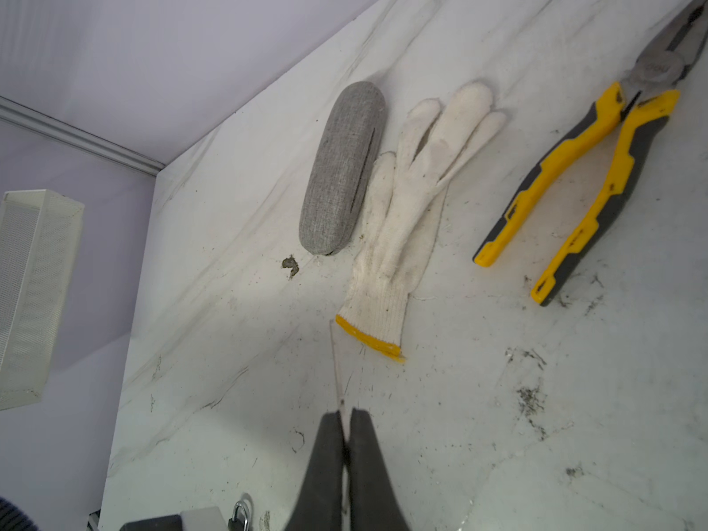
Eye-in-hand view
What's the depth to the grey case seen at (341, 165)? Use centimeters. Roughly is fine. 27 cm
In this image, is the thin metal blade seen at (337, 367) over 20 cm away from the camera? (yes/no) yes
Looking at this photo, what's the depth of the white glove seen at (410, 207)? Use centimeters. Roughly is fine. 23 cm
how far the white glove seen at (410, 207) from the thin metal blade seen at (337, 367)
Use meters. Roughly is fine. 0.15 m
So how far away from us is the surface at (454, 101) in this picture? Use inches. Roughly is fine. 9 in
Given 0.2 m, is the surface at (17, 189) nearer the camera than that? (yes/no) no
